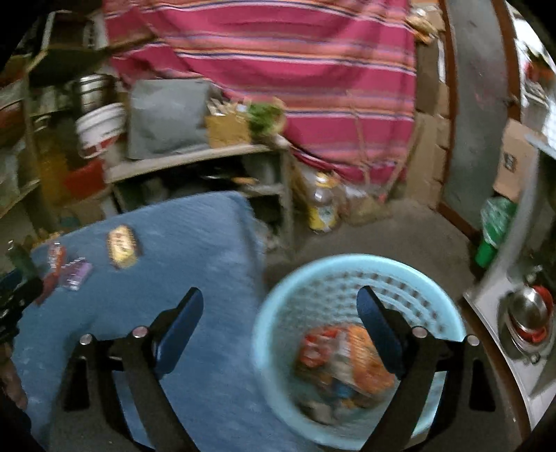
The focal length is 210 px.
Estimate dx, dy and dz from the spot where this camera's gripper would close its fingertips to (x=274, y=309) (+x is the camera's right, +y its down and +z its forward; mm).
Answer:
(-7, 54, 99)

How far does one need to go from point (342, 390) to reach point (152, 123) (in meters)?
1.043

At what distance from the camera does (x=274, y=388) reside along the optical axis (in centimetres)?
15.1

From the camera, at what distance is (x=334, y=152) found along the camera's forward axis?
122.7 centimetres

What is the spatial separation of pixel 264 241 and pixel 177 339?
0.994 metres

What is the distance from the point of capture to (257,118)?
0.842 meters

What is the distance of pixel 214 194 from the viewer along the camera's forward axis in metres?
0.506

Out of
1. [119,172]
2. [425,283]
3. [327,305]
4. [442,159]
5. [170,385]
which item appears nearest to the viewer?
[170,385]

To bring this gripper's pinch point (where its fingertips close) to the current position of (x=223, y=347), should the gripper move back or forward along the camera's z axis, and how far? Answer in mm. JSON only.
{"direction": "forward", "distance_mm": 63}

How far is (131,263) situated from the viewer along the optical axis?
0.314 meters

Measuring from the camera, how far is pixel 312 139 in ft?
3.857

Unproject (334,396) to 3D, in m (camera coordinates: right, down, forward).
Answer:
(0.098, 0.297, 0.284)

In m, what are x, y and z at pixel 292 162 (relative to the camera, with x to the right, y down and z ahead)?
(0.073, -0.351, 1.105)

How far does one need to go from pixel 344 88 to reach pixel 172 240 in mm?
1238

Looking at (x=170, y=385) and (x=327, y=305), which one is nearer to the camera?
(x=170, y=385)

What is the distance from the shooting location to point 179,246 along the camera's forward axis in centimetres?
34.0

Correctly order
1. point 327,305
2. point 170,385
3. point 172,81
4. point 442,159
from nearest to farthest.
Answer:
point 170,385
point 327,305
point 172,81
point 442,159

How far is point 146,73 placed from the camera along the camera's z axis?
762mm

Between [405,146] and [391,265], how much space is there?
1379 millimetres

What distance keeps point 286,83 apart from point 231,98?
0.303m

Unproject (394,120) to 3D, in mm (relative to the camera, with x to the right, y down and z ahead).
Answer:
(763, -718, 1140)

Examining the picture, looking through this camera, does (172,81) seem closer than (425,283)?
No

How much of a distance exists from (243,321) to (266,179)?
2.339 feet

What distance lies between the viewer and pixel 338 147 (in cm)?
121.3

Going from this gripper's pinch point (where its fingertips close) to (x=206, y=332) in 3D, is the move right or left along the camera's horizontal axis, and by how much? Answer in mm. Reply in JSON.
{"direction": "left", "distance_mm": 81}

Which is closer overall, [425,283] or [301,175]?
[425,283]

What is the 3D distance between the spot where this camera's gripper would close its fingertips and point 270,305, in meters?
0.115
